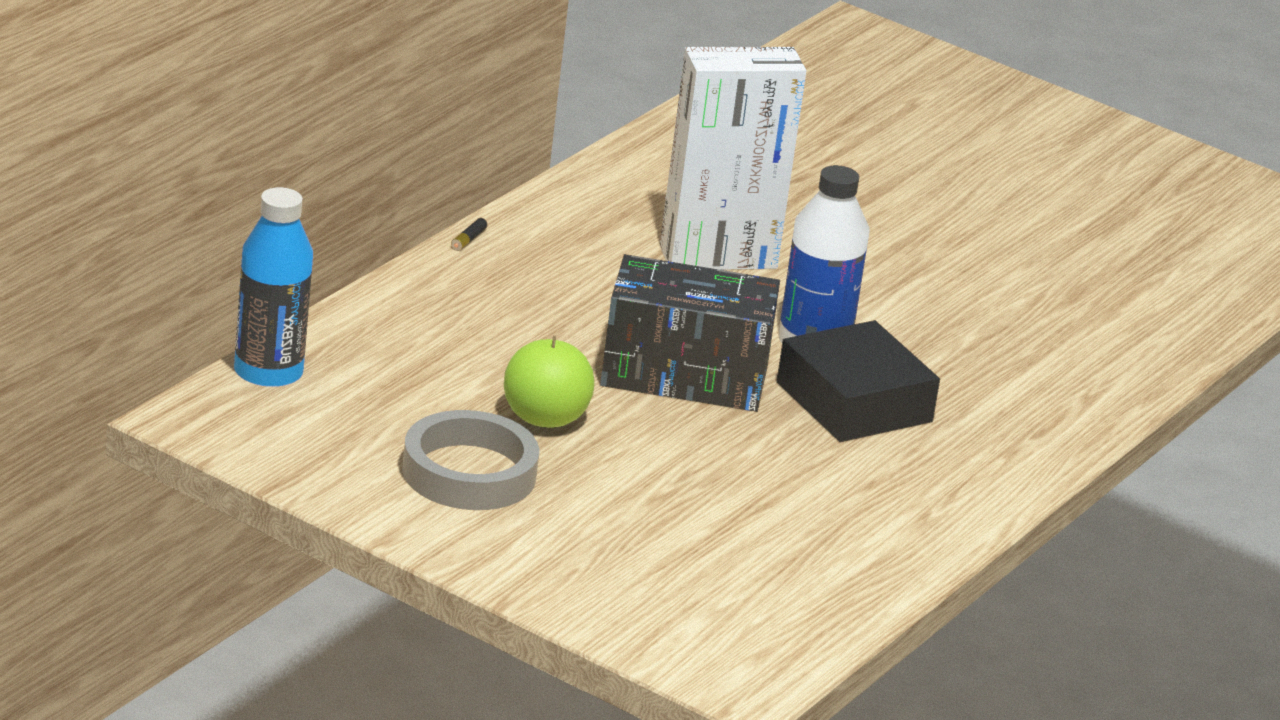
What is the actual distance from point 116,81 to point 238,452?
508mm

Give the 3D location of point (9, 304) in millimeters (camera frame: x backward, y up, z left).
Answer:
(-3473, 45, 517)

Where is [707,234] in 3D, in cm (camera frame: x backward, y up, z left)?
(-338.4, 10.0, -5.4)

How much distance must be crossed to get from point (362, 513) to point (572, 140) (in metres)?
1.90

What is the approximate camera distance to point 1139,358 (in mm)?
3357

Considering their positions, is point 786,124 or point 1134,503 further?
point 1134,503

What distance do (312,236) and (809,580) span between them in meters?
0.94

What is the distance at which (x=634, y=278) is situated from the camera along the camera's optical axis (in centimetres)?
321.7

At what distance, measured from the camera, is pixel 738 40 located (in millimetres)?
5174

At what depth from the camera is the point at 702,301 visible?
319.8 centimetres

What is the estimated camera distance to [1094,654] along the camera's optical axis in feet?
13.48

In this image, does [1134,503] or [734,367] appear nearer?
[734,367]

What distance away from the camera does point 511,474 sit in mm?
3063

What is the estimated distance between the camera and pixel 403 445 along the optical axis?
10.255 feet

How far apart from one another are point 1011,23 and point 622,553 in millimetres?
2383

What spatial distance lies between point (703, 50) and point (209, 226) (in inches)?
22.14

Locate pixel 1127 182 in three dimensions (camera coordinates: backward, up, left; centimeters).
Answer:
(-361.4, 15.1, -41.6)

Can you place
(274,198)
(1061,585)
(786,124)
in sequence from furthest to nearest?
(1061,585), (786,124), (274,198)

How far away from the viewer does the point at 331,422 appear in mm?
3142

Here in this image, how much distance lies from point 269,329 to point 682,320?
1.018ft

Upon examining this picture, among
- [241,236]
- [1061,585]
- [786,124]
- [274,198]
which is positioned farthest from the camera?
[1061,585]

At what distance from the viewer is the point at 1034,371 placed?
332.2cm
